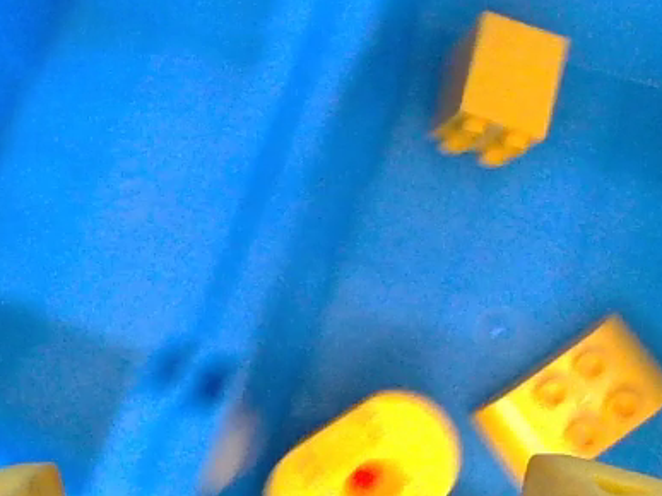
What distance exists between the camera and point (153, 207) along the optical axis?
0.27 meters

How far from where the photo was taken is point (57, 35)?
0.903ft

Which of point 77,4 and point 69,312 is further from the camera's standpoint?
point 77,4

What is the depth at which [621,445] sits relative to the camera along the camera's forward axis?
238 millimetres

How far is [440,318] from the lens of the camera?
0.825 ft

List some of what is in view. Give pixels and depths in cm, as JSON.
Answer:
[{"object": "blue bin", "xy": [303, 171], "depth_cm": 15.1}]

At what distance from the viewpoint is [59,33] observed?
0.28 meters

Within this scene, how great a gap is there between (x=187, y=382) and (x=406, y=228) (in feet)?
0.44

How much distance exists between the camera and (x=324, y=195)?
177 mm

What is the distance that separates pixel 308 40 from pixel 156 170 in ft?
0.43

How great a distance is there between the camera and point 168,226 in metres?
0.26

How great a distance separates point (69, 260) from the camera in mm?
263

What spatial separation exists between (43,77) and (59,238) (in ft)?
0.23

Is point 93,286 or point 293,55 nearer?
point 293,55

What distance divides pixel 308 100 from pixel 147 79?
14.6 cm

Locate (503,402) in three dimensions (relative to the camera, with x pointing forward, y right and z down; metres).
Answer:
(0.227, 0.057, 0.052)

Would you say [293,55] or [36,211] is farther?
[36,211]

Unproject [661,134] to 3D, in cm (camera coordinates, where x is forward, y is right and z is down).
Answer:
(25.9, 12.4, -4.3)
